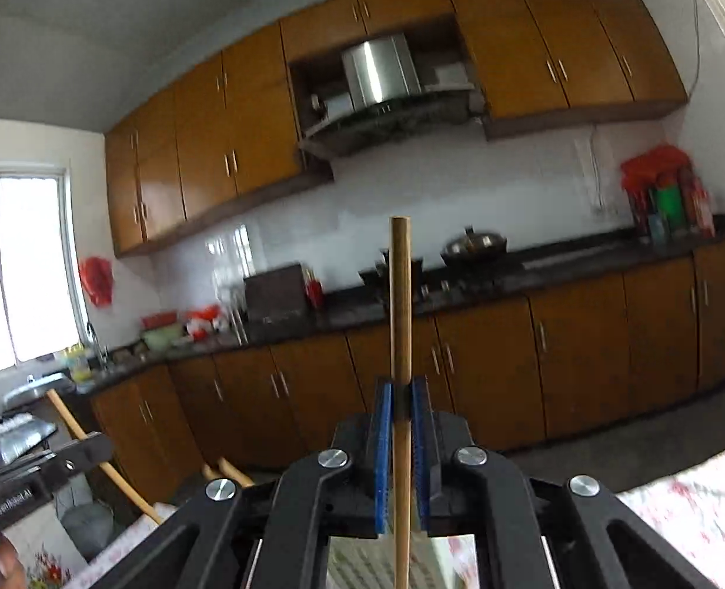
Any idea how far point (465, 571) is from the perforated holder @ (384, 575) in cm?
about 12 cm
How far does the perforated holder @ (384, 575) lie from the point of view of this shot in cm?
about 28 cm
Which has more distance from the camera: point (219, 77) or point (143, 525)?
point (219, 77)
Report the depth value at point (612, 282). (Unit: cm)
about 118 cm
What's the camera depth reading for point (296, 113) in cm?
about 166 cm
